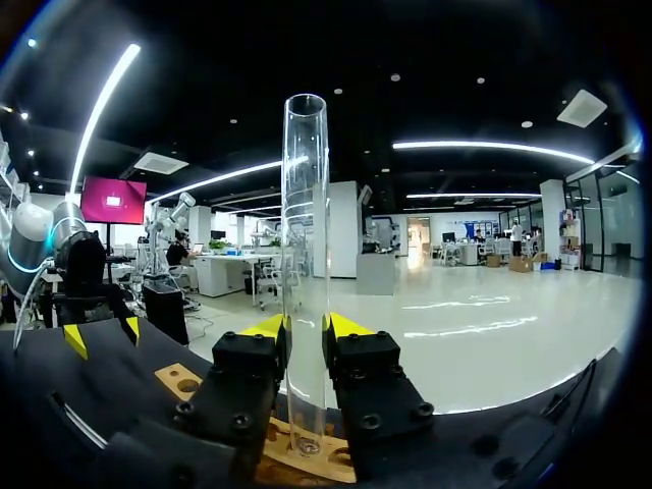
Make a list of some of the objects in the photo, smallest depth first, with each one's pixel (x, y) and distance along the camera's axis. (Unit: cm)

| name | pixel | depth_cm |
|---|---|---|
| office chair | [271, 282] | 295.6 |
| white desk | [218, 275] | 341.3 |
| green potted plant | [215, 246] | 403.5 |
| cardboard box | [492, 261] | 444.2 |
| office chair | [487, 248] | 464.9 |
| white desk | [469, 252] | 492.5 |
| office chair | [451, 253] | 508.6 |

